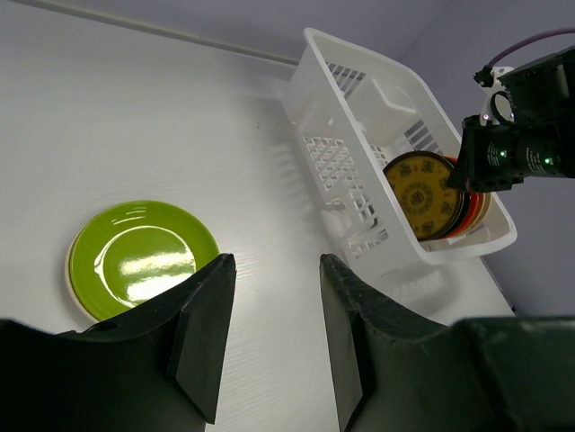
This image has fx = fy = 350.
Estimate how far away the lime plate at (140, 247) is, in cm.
36.2
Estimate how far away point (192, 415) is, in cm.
8.6
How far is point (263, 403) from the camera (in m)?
0.375
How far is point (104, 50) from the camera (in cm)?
51.3
